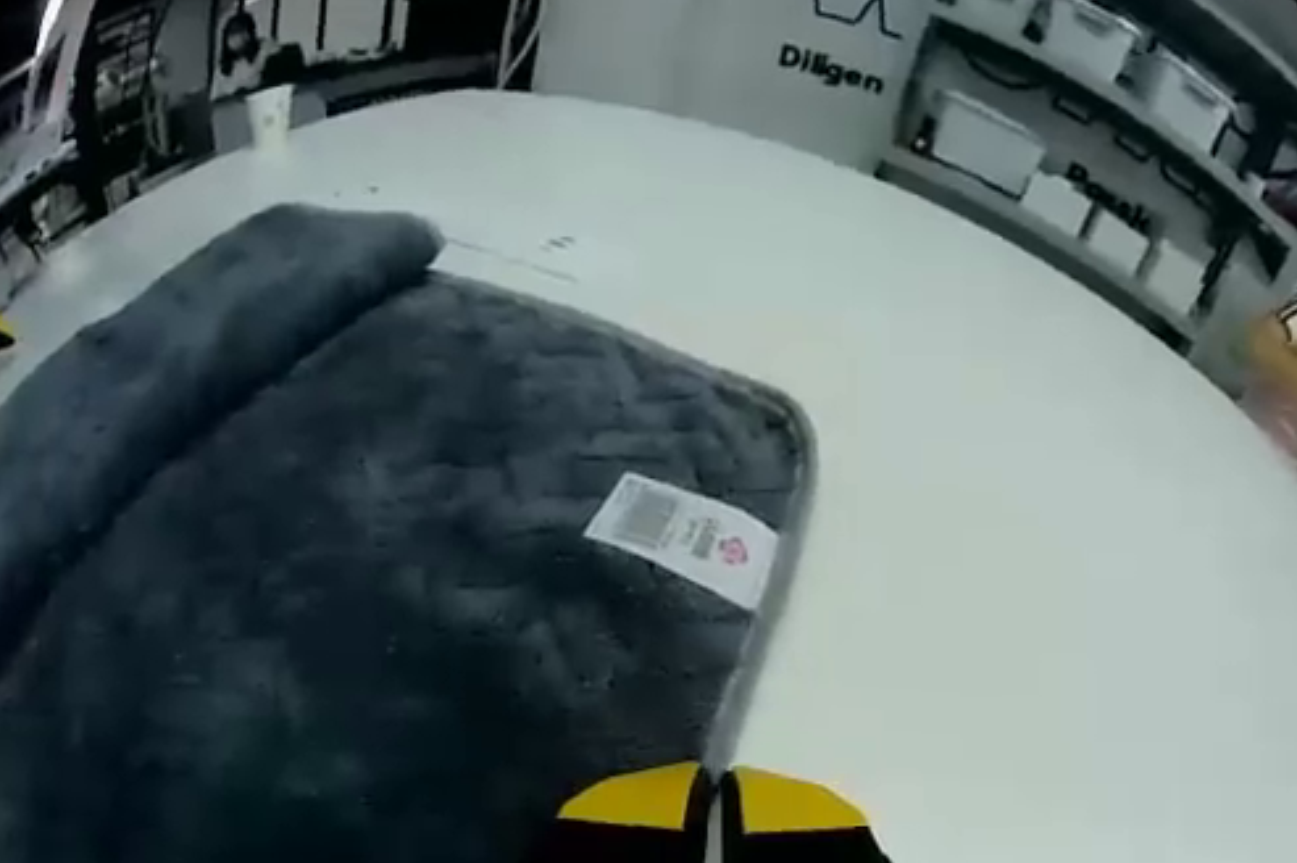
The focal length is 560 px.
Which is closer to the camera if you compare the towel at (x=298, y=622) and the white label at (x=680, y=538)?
towel
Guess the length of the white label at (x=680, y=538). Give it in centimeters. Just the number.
5.2
